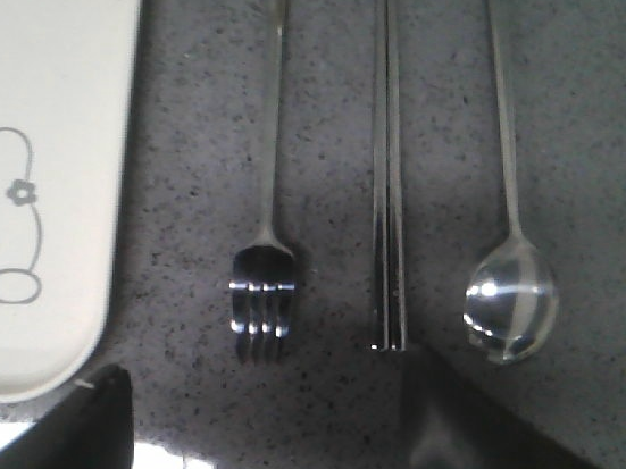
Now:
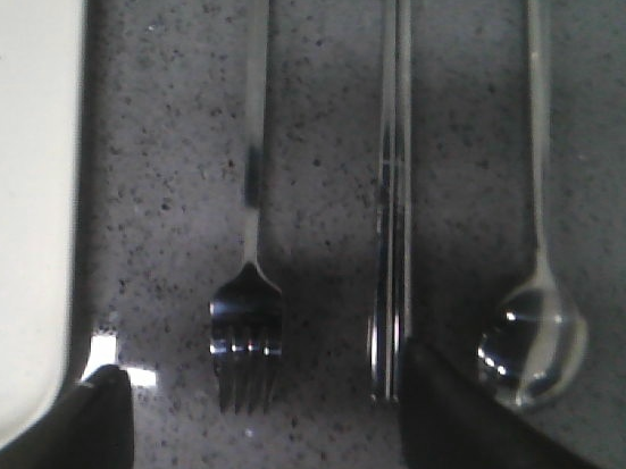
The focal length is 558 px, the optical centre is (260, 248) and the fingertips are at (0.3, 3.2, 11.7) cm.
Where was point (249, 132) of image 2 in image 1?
[264, 133]
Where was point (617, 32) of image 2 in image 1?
[567, 56]
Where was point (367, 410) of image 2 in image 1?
[369, 364]
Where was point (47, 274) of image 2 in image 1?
[91, 247]
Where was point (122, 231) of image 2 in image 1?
[156, 212]
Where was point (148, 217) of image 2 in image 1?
[178, 201]
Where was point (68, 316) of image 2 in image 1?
[108, 282]
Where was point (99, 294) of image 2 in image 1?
[134, 265]
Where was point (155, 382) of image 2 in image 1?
[180, 340]
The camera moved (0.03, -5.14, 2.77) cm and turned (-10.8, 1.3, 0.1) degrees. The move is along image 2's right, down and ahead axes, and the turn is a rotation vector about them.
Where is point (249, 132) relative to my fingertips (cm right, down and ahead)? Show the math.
Match in image 1: (264, 133)
Lens distortion: small
Without the rotation = (264, 133) rotated by (10.8, -1.3, -0.1) degrees = (251, 17)
Disparity in y = 17 - 132 = -115 px
Pixels from centre = 17 - 248 = -231 px
Depth = (focal length * move down - pixels from centre * move ahead) / disparity = (558 * (-5.14) - (-231) * 2.77) / (-115) = (-2868.12 - (-639.87)) / (-115) = -2228.25 / (-115) = 19.4 cm
Right of the camera = (x - centre x) * depth / focal length = (249 - 260) * 19.4 / 558 = -0.4 cm
Down from the camera = (y - centre y) * depth / focal length = (132 - 248) * 19.4 / 558 = -4.0 cm
From the fingertips = (right, down, depth) - fingertips = (-0.4, -4.0, 19.4) - (0.3, 3.2, 11.7) = (-0.7, -7.2, 7.7) cm
Between the fingers? no
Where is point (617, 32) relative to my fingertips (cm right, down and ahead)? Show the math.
Match in image 1: (567, 56)
Lens distortion: small
Without the rotation = (567, 56) rotated by (10.8, -1.3, -0.1) degrees = (577, -69)
Disparity in y = -69 - 32 = -101 px
Pixels from centre = -69 - 248 = -317 px
Depth = (focal length * move down - pixels from centre * move ahead) / disparity = (558 * (-5.14) - (-317) * 2.77) / (-101) = (-2868.12 - (-878.09)) / (-101) = -1990.03 / (-101) = 19.7 cm
Right of the camera = (x - centre x) * depth / focal length = (617 - 260) * 19.7 / 558 = 12.6 cm
Down from the camera = (y - centre y) * depth / focal length = (32 - 248) * 19.7 / 558 = -7.6 cm
From the fingertips = (right, down, depth) - fingertips = (12.6, -7.6, 19.7) - (0.3, 3.2, 11.7) = (12.3, -10.8, 8.0) cm
Between the fingers? no
